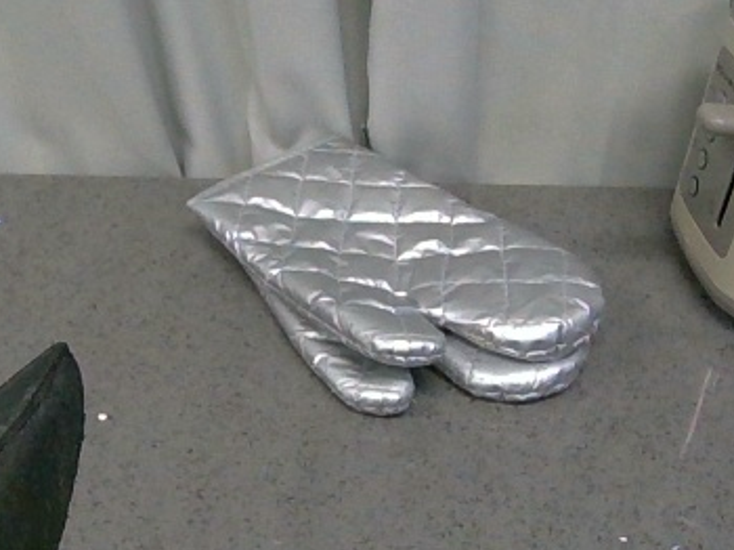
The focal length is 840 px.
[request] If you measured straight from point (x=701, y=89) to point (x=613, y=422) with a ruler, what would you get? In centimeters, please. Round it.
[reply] About 29 centimeters
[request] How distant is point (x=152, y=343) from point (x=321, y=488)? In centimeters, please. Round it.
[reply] About 15 centimeters
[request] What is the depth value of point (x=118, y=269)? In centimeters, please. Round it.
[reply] About 58 centimeters
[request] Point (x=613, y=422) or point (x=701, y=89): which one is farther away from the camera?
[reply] Point (x=701, y=89)
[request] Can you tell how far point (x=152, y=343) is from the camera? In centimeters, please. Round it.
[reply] About 52 centimeters
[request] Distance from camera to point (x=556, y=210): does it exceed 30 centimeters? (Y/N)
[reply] Y
